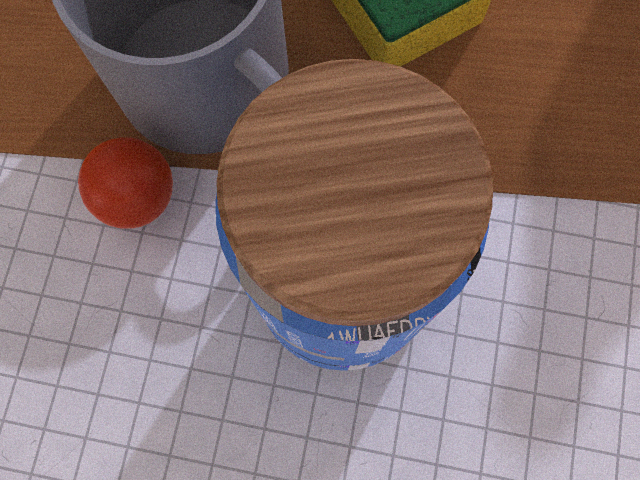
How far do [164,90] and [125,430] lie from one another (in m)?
0.155

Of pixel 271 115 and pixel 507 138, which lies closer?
pixel 271 115

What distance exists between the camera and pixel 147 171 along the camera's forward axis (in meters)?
0.299

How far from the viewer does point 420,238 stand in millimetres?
176

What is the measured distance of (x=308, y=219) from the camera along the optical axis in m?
0.178

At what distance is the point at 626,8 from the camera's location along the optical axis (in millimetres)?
360

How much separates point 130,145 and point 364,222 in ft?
0.532

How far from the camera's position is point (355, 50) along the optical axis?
0.355 m

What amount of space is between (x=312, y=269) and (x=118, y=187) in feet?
0.494

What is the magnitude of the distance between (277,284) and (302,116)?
48mm

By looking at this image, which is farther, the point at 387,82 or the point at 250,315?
the point at 250,315

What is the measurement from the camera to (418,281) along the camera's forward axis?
0.569ft

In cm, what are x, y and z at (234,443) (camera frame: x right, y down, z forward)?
(-3.9, 9.3, 30.6)

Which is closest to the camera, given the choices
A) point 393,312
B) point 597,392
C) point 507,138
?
point 393,312

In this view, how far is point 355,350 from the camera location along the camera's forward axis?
0.217 meters

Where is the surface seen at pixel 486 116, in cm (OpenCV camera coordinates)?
(8.6, -6.4, 34.5)

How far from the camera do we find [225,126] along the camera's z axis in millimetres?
317
